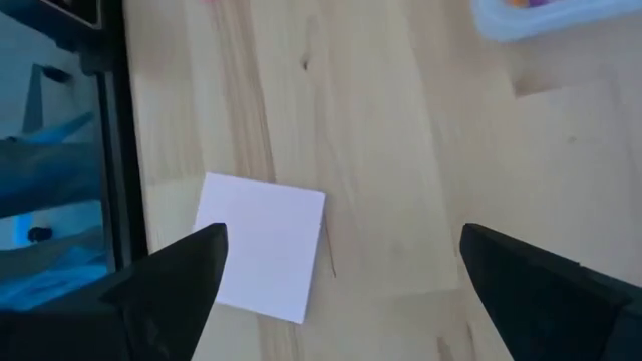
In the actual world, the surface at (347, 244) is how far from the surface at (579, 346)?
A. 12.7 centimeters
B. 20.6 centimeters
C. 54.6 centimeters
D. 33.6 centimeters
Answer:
A
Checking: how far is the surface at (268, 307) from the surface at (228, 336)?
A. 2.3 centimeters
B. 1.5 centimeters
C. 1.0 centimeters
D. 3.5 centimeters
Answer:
D
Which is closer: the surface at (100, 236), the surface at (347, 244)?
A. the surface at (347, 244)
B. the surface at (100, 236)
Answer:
A
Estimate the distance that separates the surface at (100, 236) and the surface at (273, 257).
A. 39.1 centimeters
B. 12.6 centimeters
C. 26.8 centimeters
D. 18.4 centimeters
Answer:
B
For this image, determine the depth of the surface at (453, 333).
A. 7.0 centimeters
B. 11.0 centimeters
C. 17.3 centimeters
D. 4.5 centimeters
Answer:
C
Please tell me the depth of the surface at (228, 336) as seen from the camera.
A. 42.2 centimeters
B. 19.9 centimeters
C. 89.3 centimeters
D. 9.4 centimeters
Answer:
B
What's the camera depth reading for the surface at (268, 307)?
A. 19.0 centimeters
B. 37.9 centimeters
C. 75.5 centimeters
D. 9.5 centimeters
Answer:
A
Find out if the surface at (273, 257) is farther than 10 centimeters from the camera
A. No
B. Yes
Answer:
B
